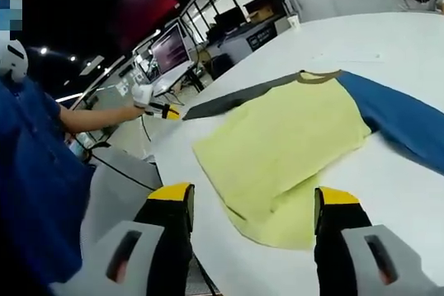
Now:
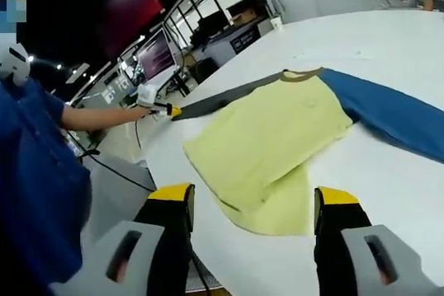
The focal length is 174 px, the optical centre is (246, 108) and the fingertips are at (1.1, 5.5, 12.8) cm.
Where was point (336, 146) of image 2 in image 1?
[352, 156]
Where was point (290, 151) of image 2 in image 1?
[303, 159]
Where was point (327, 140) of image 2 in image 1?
[343, 149]
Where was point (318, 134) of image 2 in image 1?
[335, 143]
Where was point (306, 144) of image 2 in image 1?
[321, 153]
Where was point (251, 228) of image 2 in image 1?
[256, 238]
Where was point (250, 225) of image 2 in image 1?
[255, 235]
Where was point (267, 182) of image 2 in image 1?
[278, 191]
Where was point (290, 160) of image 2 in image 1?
[304, 168]
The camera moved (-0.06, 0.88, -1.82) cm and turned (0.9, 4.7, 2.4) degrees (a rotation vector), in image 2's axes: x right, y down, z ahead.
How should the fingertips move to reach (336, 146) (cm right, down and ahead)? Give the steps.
Same point in image 1: (352, 156)
Lens distortion: too large to triangulate
Depth ≈ 24.5 cm
Right of the camera ≈ 14.2 cm
Down from the camera ≈ 6.1 cm
From the fingertips = (right, down, depth) − fingertips = (14.2, 6.1, 24.5) − (1.1, 5.5, 12.8) = (13.1, 0.6, 11.7) cm
Between the fingers? no
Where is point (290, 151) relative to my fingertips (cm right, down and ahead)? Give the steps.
Same point in image 1: (303, 159)
Lens distortion: small
Without the rotation = (303, 159) rotated by (-0.9, -4.7, -2.4) degrees = (290, 159)
Shift in y = 159 − 151 = 8 px, too small to triangulate
Depth ≈ 27.6 cm
Right of the camera ≈ 7.2 cm
Down from the camera ≈ 7.2 cm
From the fingertips = (right, down, depth) − fingertips = (7.2, 7.2, 27.6) − (1.1, 5.5, 12.8) = (6.1, 1.7, 14.8) cm
Between the fingers? no
